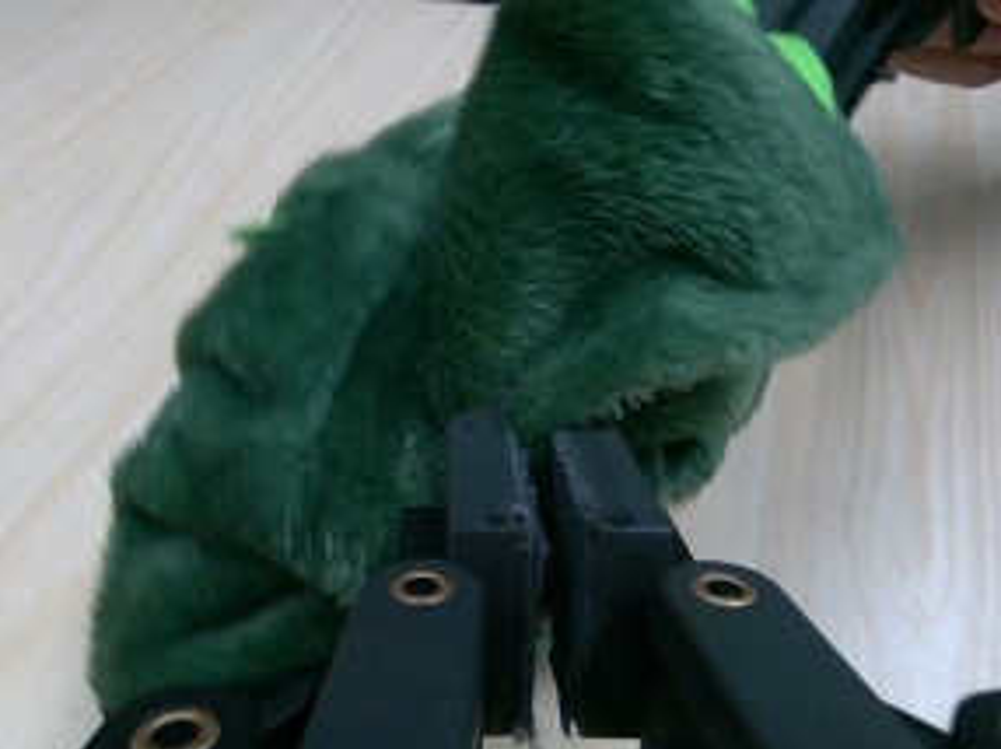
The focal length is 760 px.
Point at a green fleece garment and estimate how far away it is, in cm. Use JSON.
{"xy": [603, 236], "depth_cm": 9.6}
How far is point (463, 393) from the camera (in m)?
0.108
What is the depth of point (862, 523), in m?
0.190
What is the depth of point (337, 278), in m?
0.124
